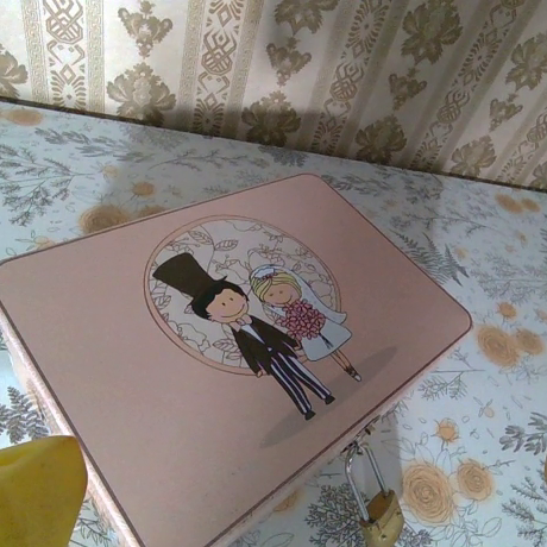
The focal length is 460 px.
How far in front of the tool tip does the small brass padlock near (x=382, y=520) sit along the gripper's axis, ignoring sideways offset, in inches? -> Around 4.5 in to go.
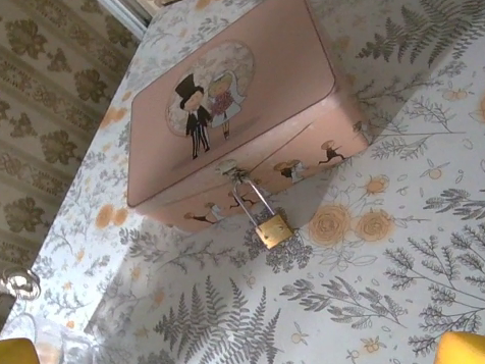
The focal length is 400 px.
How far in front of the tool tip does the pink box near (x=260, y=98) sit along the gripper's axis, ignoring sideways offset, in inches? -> Around 11.7 in to go.
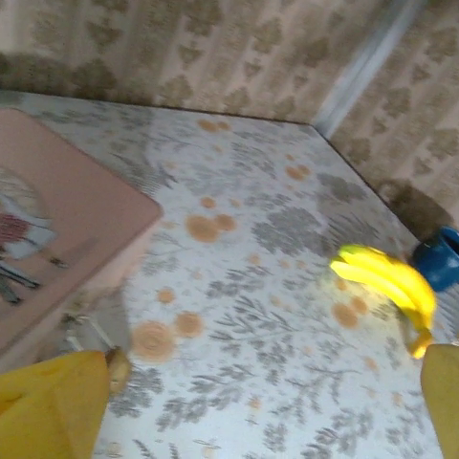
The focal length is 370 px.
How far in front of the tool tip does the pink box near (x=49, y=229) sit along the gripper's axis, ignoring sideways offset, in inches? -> Around 6.9 in to go.
